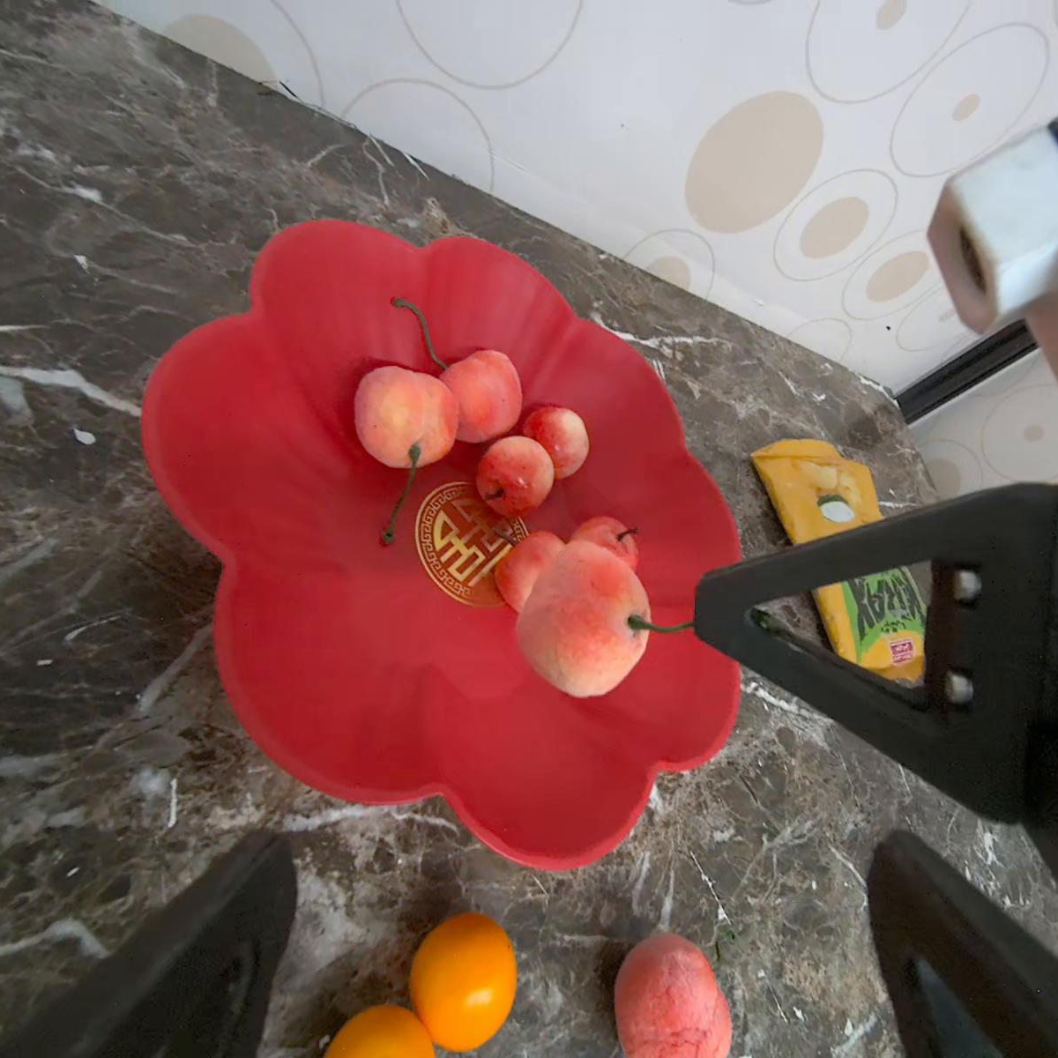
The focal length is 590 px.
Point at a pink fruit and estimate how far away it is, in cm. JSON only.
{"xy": [672, 1008], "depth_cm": 20.8}
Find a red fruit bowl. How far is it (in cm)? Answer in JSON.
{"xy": [390, 696], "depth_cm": 21.5}
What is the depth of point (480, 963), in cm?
18.4
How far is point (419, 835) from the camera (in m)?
0.21
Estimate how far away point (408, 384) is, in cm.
23.8
